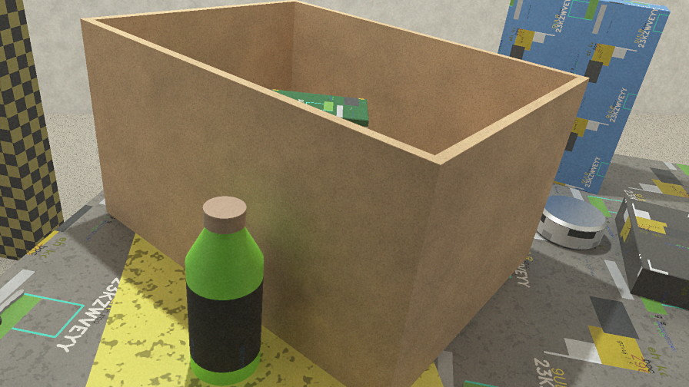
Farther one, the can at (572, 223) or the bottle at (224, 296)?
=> the can
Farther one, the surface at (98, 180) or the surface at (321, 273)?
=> the surface at (98, 180)
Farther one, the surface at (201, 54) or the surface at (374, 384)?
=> the surface at (201, 54)
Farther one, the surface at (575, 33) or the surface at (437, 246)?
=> the surface at (575, 33)
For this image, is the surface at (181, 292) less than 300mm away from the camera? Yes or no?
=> no
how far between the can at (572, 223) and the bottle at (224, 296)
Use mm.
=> 453mm
